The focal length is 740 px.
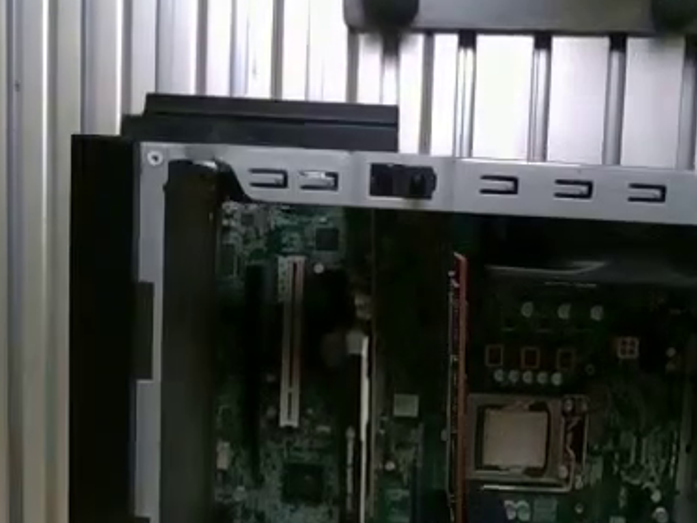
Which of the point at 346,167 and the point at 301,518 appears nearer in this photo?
the point at 346,167

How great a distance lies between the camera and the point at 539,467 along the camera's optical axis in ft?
1.226

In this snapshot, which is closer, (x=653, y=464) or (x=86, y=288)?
(x=86, y=288)

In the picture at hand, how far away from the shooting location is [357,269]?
1.239 feet

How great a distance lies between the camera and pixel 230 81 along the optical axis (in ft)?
1.293

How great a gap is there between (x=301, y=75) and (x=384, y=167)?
0.187 m

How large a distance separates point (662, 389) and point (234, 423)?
8.83 inches

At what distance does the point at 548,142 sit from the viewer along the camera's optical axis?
0.383 metres

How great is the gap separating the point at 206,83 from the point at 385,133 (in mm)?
176

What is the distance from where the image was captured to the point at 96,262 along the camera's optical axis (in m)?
0.230

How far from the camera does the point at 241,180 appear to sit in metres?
0.224

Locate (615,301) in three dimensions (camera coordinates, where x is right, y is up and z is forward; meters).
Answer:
(0.138, -0.021, 0.372)

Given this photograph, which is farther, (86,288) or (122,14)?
(122,14)

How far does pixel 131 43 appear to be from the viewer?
0.397m

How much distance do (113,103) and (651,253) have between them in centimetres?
28.7

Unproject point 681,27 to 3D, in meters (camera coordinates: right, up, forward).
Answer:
(0.171, 0.120, 0.372)

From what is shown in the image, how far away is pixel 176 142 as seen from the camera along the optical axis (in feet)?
0.780
